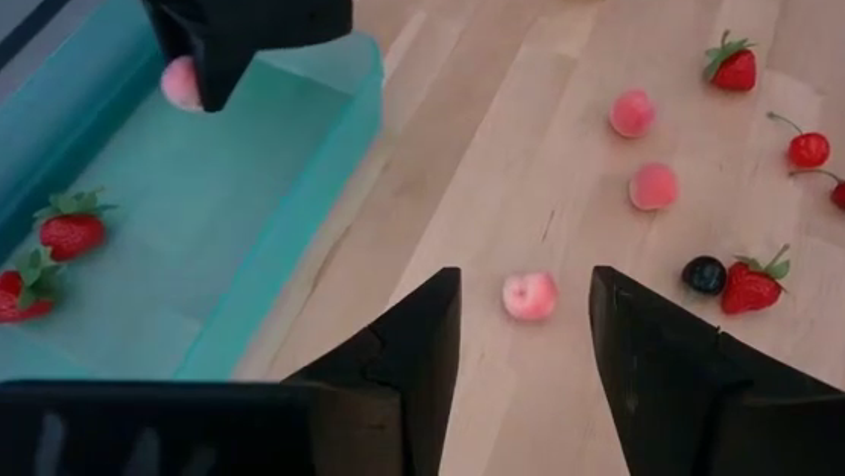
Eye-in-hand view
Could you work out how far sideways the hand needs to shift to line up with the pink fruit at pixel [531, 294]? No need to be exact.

Best guess: 2 cm right.

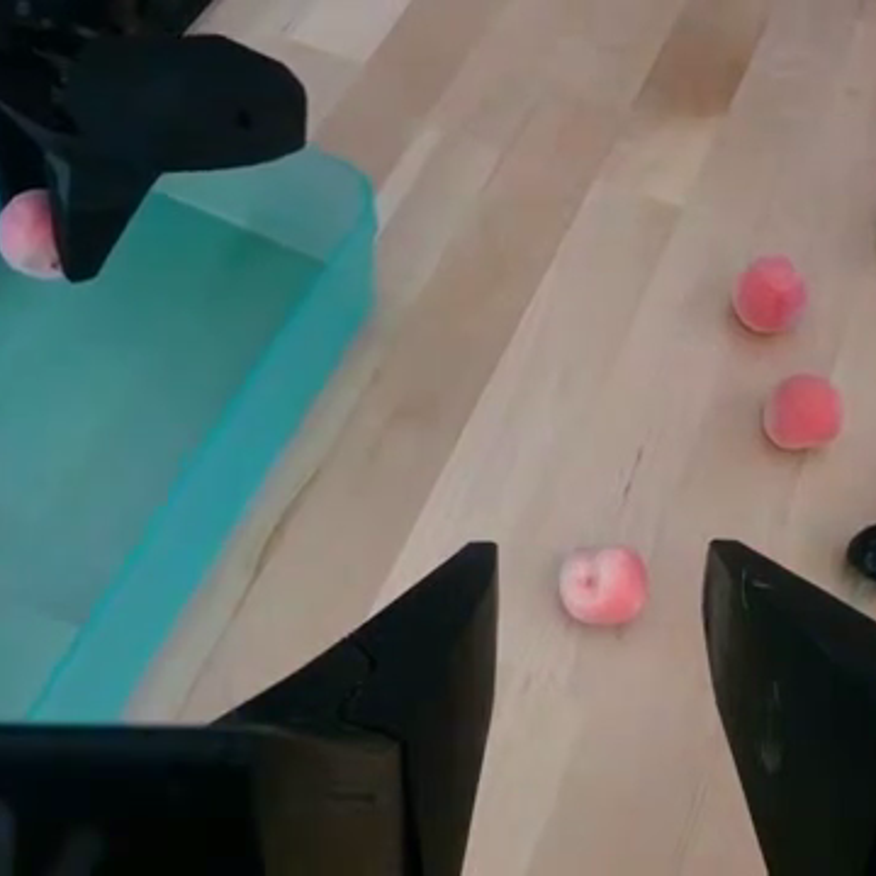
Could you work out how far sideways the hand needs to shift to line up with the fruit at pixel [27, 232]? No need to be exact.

Best guess: 19 cm left.

